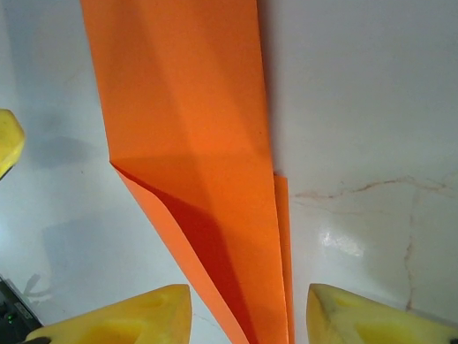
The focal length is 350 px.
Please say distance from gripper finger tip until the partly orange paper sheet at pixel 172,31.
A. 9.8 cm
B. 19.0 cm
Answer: A
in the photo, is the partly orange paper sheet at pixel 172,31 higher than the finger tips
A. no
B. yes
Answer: B
